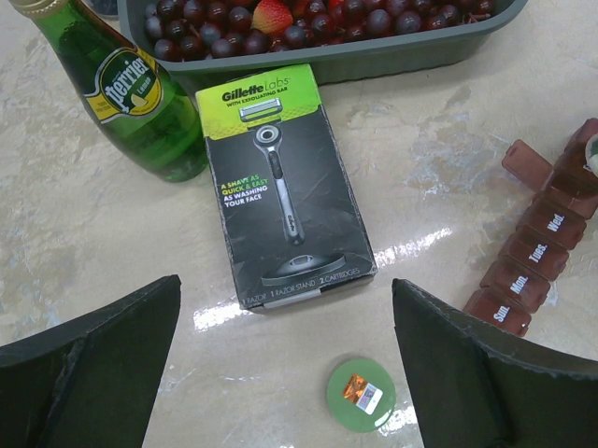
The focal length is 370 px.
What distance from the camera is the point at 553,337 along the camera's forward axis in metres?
0.275

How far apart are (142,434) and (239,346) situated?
0.180m

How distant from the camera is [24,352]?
0.075m

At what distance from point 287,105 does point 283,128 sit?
20mm

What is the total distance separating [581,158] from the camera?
0.937 feet

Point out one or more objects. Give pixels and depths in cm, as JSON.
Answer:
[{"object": "razor box", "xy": [280, 197], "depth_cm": 26.8}]

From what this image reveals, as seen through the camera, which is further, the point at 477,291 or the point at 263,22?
the point at 263,22

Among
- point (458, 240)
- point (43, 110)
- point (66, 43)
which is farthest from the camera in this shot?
point (43, 110)

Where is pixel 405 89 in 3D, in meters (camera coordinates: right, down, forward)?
(0.095, -0.130, 0.342)

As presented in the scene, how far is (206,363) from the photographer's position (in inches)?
11.42

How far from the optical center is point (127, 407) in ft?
0.340

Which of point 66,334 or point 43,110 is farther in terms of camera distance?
point 43,110

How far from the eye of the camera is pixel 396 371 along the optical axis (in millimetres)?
277

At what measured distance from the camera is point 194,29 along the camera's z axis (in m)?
0.321

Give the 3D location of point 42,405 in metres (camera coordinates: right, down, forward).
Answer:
(-0.051, 0.035, 0.070)

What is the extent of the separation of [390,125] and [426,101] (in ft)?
0.139

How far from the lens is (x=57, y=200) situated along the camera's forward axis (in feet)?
1.116

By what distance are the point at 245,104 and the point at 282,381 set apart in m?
0.221
